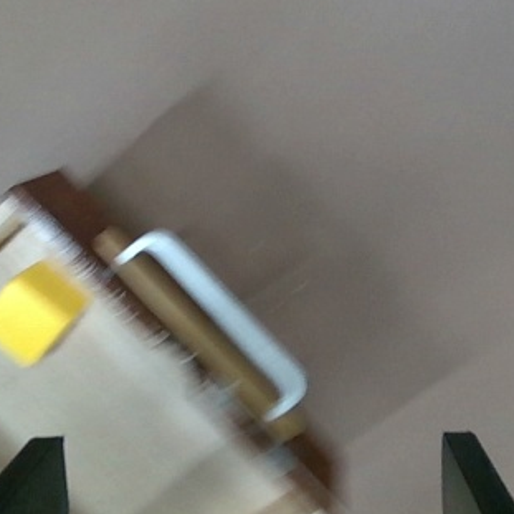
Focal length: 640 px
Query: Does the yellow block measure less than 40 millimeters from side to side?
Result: No
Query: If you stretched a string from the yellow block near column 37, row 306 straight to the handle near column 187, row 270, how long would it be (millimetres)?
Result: 106
